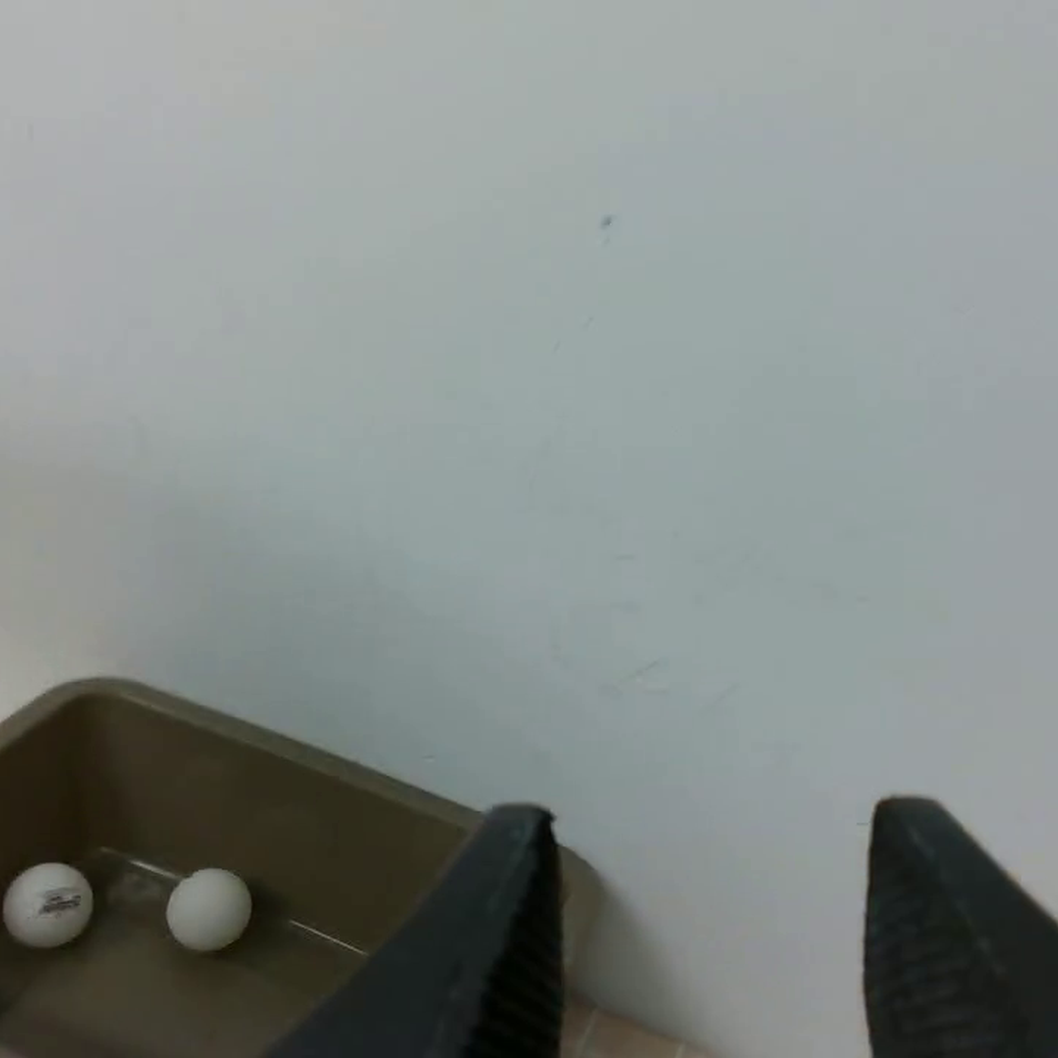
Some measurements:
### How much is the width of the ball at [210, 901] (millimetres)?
40 millimetres

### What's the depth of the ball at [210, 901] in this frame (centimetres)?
67.3 centimetres

